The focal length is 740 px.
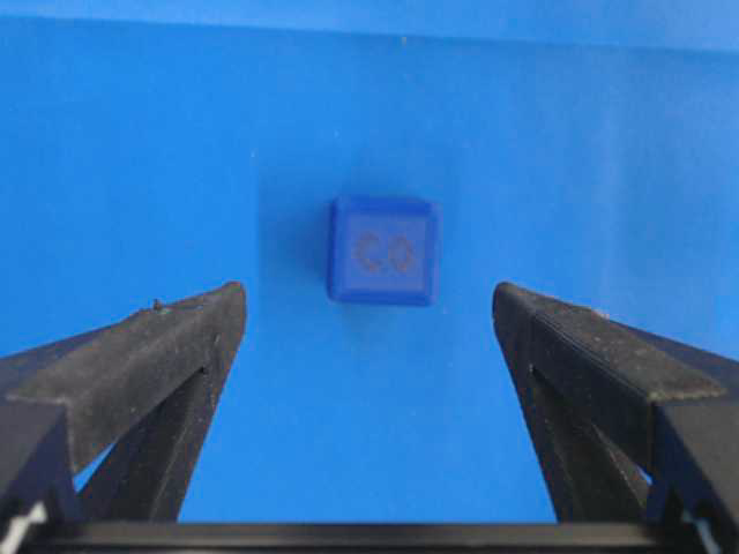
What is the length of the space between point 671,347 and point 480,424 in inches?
8.27

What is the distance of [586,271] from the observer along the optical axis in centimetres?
31.1

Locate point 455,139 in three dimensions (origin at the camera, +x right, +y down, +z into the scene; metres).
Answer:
(0.041, -0.055, 0.303)

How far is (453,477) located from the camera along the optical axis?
317mm

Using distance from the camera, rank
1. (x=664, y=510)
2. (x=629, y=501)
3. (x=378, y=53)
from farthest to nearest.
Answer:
(x=378, y=53)
(x=629, y=501)
(x=664, y=510)

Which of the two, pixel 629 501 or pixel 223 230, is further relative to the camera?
pixel 223 230

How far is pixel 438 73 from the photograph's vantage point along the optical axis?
0.986 feet

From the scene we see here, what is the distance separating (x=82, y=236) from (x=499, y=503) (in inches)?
8.27

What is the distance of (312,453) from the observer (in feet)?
1.028

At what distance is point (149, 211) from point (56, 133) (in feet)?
0.160

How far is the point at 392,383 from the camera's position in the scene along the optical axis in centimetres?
31.2

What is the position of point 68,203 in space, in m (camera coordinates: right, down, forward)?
(-0.118, -0.028, 0.299)

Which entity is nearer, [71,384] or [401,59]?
[71,384]

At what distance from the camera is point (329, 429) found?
0.313 meters

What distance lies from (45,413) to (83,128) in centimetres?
23.0

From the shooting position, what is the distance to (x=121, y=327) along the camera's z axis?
0.418 ft

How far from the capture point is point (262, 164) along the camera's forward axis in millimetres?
301

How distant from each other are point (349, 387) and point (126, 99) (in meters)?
0.149

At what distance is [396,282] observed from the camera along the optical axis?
269 mm

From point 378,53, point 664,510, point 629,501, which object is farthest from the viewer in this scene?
point 378,53

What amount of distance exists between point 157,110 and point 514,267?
16.1cm

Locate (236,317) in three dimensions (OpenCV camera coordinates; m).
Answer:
(-0.026, 0.010, 0.161)
